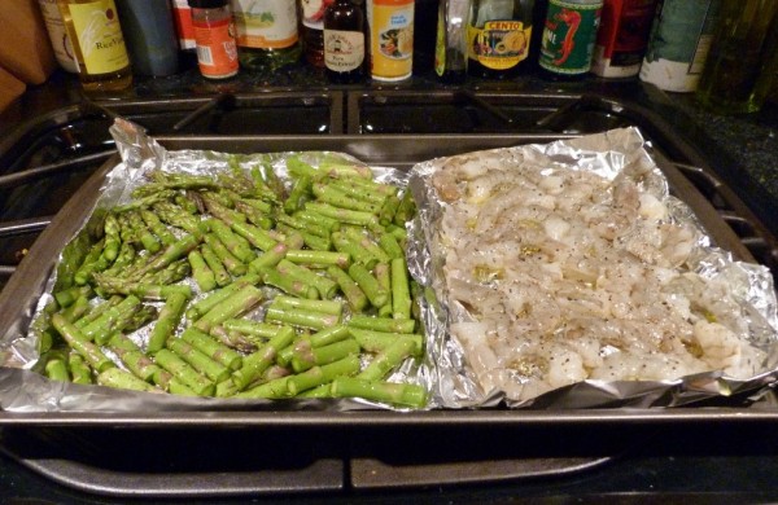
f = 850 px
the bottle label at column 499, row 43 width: 4.8 cm
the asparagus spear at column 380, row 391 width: 0.9 cm
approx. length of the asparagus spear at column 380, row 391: 4.8 cm
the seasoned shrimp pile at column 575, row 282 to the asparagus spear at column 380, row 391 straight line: 13.3 cm
